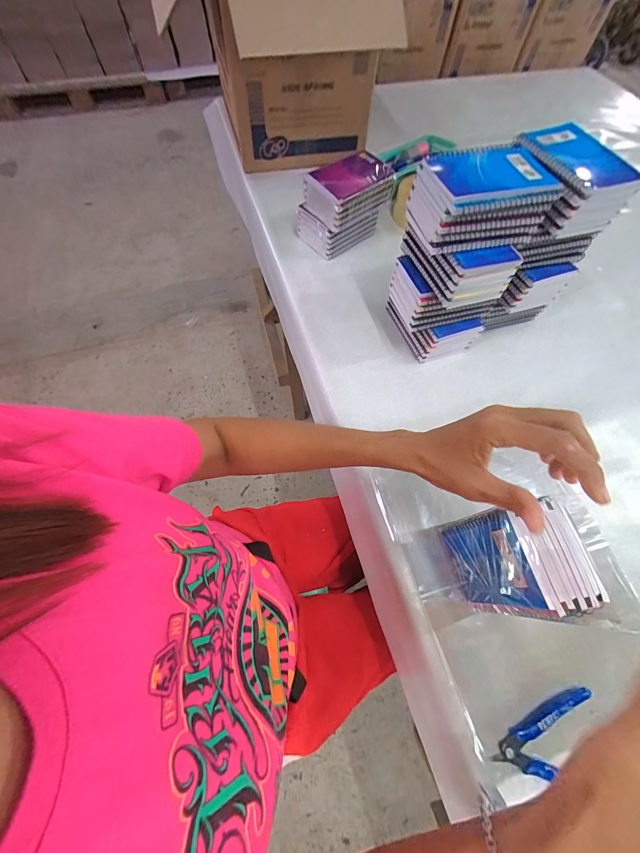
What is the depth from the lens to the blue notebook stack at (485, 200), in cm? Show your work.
Opposite edges: (406, 210), (564, 188)
Physical size parallel to the image plane ≈ 18.5 cm
Apparent size = √((564 - 406)² + (210 - 188)²) = 160 px
Focal length ≈ 320 px
Depth = focal length · physical size / apparent size = 320 · 18.5 / 160 = 37.0 cm
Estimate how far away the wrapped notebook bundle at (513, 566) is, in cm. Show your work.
Opposite edges: (459, 589), (585, 546)
Physical size parallel to the image plane ≈ 13.8 cm
Apparent size = √((585 - 459)² + (589 - 546)²) = 133 px
Depth = focal length · physical size / apparent size = 320 · 13.8 / 133 = 33.2 cm
